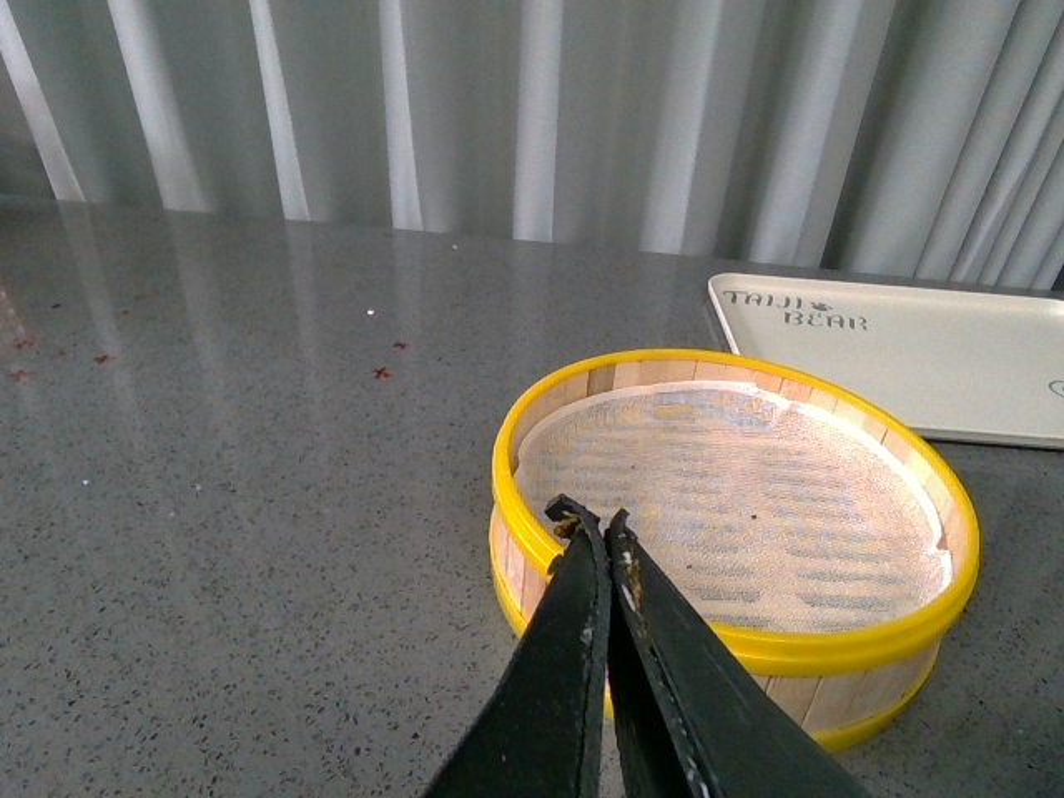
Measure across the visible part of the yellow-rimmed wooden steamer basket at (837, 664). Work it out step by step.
Real span ≈ 20.0 cm
Edges: (495, 441), (958, 614)
Span in the image = √((958 - 495)² + (614 - 441)²) = 494 px
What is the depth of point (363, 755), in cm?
25.1
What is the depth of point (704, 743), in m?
0.060
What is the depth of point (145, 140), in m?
0.789
